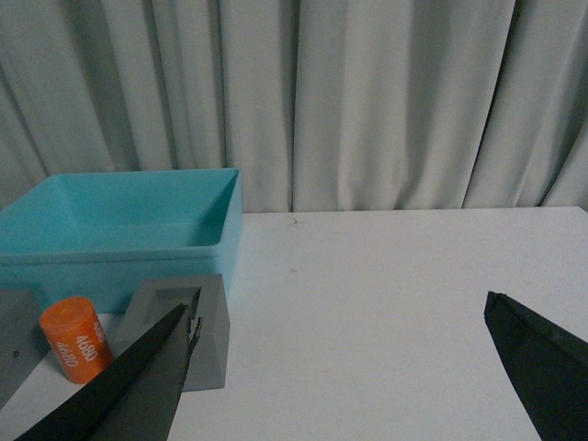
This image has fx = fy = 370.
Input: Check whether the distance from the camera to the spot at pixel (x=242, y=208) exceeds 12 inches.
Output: yes
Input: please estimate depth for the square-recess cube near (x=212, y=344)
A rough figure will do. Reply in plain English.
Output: The depth is 13 inches.
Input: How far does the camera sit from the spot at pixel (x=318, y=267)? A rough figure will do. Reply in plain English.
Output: The spot at pixel (x=318, y=267) sits about 22 inches away.
